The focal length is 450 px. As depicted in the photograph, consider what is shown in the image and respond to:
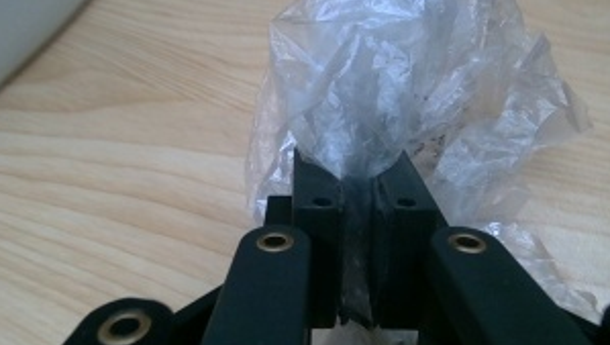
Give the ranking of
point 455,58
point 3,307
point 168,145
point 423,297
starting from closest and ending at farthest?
1. point 423,297
2. point 455,58
3. point 3,307
4. point 168,145

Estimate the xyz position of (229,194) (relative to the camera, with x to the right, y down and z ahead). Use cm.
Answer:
(-2.5, 0.7, 14.8)

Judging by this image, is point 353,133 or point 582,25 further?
point 582,25

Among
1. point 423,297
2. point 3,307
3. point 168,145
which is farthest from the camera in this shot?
point 168,145

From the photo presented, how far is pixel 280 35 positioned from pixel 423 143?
0.044 metres

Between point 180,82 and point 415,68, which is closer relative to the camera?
point 415,68

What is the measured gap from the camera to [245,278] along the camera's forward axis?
0.065 m

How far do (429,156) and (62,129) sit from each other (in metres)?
0.140

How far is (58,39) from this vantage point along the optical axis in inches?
7.90

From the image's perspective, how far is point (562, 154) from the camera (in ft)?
0.467

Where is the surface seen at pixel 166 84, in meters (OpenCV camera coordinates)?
(-0.056, -0.035, 0.178)

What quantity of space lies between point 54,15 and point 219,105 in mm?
93

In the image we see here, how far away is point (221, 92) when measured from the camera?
0.173 meters

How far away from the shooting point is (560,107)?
0.120 metres

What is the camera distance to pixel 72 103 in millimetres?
179

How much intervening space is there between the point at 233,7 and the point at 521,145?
14.1 centimetres

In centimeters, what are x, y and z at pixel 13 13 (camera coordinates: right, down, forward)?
(-11.8, -6.4, 17.7)

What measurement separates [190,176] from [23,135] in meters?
0.074

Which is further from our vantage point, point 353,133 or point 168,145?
point 168,145

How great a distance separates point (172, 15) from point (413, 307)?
6.85 inches

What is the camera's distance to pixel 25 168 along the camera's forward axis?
6.41 inches

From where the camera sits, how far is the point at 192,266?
0.136 meters

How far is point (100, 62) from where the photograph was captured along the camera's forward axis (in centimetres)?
19.0
